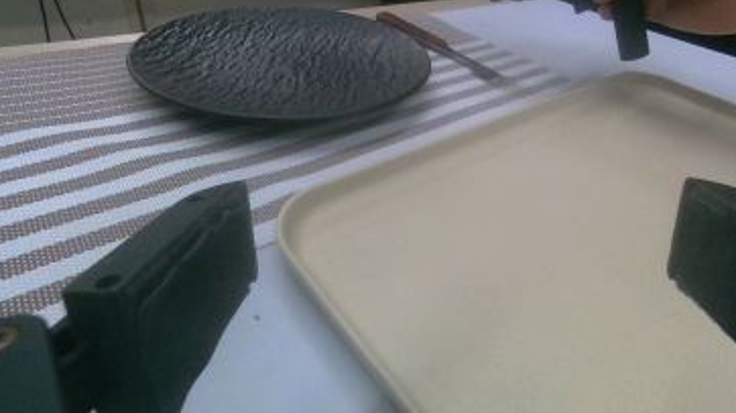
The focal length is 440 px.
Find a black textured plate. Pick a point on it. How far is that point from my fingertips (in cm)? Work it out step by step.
Where the fingertips would meet: pixel (454, 198), depth ≈ 11.4 cm
Black textured plate: pixel (275, 62), depth ≈ 34.3 cm
Forward = object depth − fingertip depth = 34.3 − 11.4 = 22.9 cm
Right of the fingertips ≈ -12.0 cm
Down from the fingertips ≈ -9.1 cm
Straight-line distance = √(forward² + right² + down²) = √(22.9² + (-12.0)² + (-9.1)²) = 27.4 cm
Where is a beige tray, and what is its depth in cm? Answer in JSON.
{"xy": [556, 230], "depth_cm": 22.7}
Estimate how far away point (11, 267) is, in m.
0.17
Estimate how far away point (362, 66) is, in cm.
35.1
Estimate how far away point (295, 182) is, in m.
0.24
